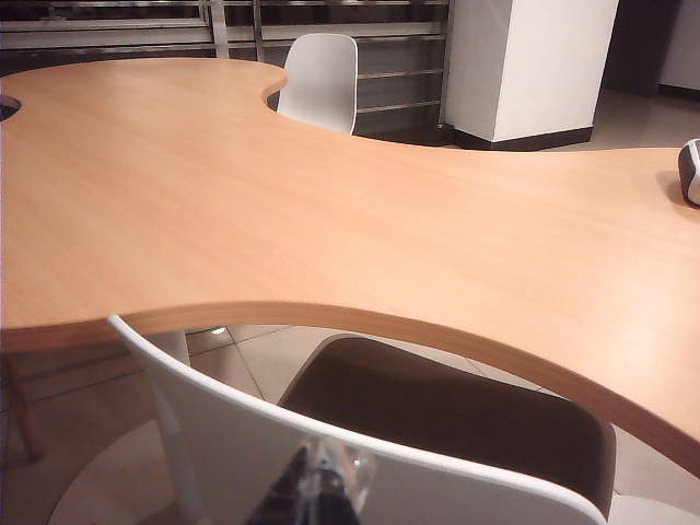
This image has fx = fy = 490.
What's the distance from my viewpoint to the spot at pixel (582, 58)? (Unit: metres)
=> Around 3.312 m
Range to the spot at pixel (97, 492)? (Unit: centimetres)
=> Around 115.1 cm
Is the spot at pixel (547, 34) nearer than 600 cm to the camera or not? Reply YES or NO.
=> YES
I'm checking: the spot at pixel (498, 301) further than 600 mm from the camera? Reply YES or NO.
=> NO
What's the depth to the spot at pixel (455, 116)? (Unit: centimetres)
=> Around 359.9 cm
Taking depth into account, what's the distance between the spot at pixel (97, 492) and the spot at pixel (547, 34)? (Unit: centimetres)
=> Around 330.3 cm
